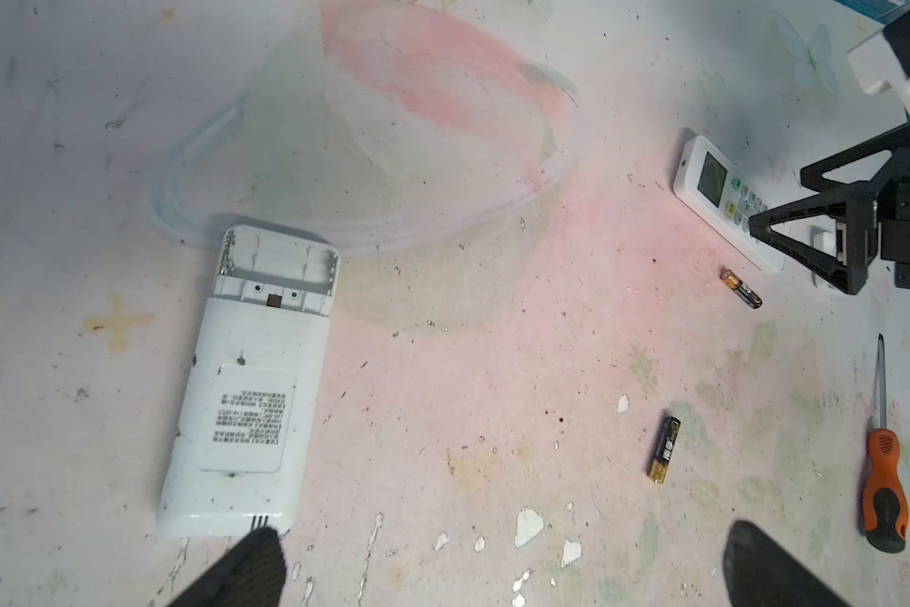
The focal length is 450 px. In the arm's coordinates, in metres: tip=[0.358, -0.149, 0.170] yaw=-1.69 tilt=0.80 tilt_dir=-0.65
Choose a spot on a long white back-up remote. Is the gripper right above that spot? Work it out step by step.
Long white back-up remote: at (232, 484)
Going straight down, the gripper lands at: (349, 449)
Gap right in the image ≈ -0.051 m
Gap up in the image ≈ -0.009 m
Image right, in the arm's axes = (cos(yaw), sin(yaw)) = (cos(-1.69), sin(-1.69)) = (-0.119, -0.993)
Image up, in the arm's axes = (-sin(yaw), cos(yaw)) = (0.993, -0.119)
Move = gap right × image right + gap up × image up = -0.051 × (-0.119, -0.993) + (-0.009) × (0.993, -0.119) = (-0.003, 0.052) m
Goal = tip + move = (0.358, -0.149) + (-0.003, 0.052) = (0.355, -0.097) m
Length of the move = √((-0.003)² + 0.052²) = 0.052 m
Lined up (within 0.02 m)? 0.052 ≥ 0.02, so no
